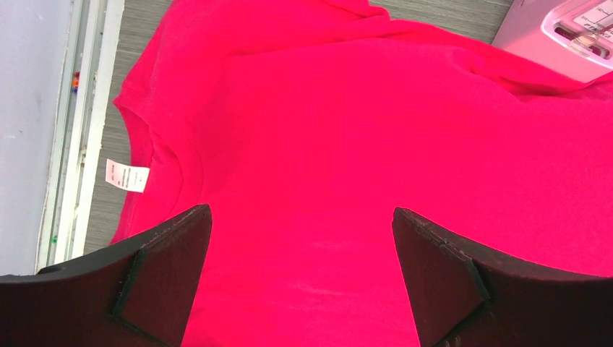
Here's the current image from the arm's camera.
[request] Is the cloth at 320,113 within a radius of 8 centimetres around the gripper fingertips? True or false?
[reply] False
